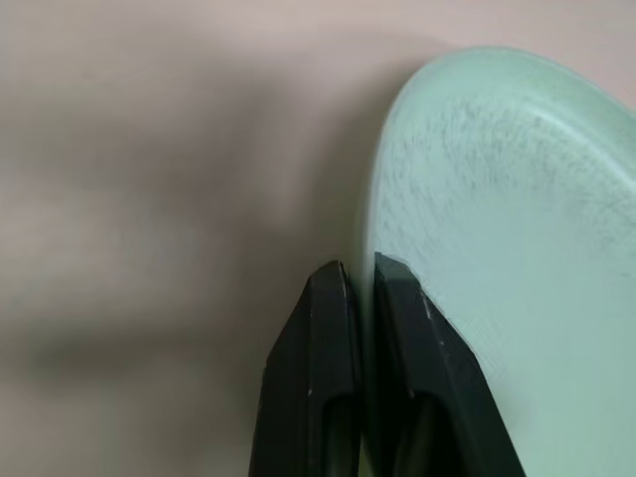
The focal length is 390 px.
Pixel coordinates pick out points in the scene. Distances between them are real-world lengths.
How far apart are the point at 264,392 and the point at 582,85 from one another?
181 millimetres

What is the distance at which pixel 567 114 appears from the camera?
163 millimetres

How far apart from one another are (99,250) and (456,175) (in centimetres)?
10.9

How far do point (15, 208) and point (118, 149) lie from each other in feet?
0.09

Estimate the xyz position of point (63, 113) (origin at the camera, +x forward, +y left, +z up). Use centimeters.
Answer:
(9.5, 6.2, 3.1)

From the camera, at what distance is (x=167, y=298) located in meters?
0.09

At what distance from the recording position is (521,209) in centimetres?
14.5

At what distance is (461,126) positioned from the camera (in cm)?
13.7

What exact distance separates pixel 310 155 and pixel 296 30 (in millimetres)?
48

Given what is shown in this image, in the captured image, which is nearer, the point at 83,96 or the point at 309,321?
the point at 309,321

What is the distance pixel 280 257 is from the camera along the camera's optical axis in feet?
0.34

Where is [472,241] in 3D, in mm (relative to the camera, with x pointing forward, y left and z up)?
(128, -52, -1)

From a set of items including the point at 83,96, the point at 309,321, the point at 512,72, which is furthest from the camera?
the point at 512,72

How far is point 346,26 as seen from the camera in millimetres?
143

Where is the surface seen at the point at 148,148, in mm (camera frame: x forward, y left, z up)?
(101, 43, 23)

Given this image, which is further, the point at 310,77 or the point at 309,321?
the point at 310,77

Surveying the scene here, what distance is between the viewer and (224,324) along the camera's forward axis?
93mm

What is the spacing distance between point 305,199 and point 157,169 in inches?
1.58

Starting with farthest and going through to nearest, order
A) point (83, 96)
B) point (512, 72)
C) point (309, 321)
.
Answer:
point (512, 72), point (83, 96), point (309, 321)

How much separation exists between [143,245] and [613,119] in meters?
0.20

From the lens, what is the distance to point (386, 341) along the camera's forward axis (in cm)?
6.8

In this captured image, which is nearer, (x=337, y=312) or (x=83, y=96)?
(x=337, y=312)

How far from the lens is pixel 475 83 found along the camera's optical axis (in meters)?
0.14
